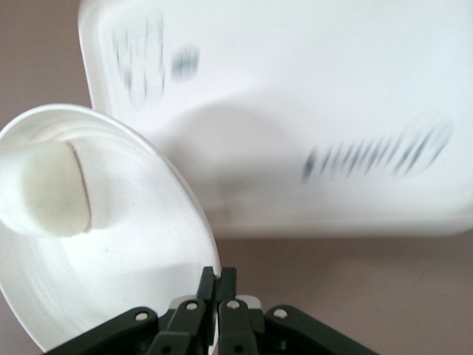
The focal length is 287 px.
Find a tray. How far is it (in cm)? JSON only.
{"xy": [310, 96], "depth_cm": 19.8}
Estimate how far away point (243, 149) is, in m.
0.224
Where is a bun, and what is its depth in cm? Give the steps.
Position in the image: (43, 189)
Endpoints: (46, 141), (46, 236)
Size in the image = 236 - 141 = 95 px
Actual size ≈ 6.1 cm
Depth = focal length * actual size / size in the image = 287 * 6.1 / 95 = 18.4 cm
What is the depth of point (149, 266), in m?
0.192
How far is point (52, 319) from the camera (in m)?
0.208
